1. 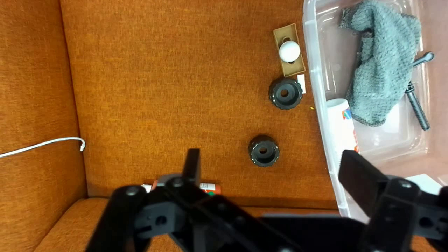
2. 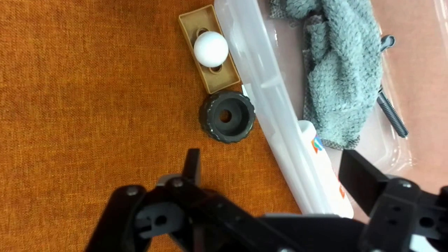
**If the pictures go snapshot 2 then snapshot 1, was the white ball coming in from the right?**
no

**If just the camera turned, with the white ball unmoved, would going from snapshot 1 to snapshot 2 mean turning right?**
yes

